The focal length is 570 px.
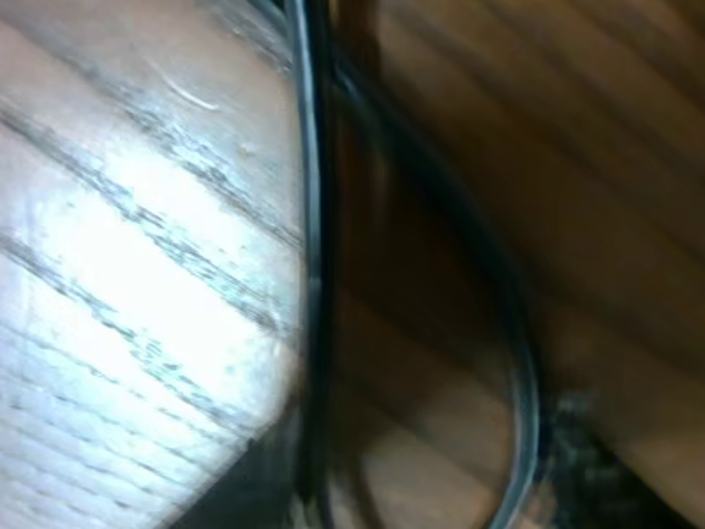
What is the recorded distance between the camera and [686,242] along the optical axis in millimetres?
79

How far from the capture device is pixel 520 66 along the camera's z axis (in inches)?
2.82

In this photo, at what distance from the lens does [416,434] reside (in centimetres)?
9.6

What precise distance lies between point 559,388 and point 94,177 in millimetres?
77

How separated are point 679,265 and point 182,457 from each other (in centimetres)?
8.8

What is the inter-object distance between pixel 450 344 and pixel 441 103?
0.037m

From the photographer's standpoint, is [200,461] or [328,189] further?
[200,461]

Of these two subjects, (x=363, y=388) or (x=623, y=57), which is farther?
(x=363, y=388)

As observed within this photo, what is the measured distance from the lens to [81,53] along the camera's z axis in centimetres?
7.7

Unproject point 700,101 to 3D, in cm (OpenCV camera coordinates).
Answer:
(4.6, -2.2, 7.1)

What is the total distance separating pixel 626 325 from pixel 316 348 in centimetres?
4.9

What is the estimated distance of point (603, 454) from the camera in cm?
9.5

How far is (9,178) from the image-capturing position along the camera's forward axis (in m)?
0.085

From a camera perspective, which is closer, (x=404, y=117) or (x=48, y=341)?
(x=404, y=117)

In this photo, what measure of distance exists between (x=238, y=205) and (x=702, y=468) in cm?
9.1

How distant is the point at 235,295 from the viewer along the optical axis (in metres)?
0.089

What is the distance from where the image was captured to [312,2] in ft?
0.232

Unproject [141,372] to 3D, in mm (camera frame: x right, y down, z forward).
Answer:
(-34, 18, 97)

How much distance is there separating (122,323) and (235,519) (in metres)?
0.037

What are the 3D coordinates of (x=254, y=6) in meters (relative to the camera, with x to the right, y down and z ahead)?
(-0.012, -0.032, 0.072)

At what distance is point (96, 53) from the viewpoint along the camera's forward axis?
7.6 centimetres
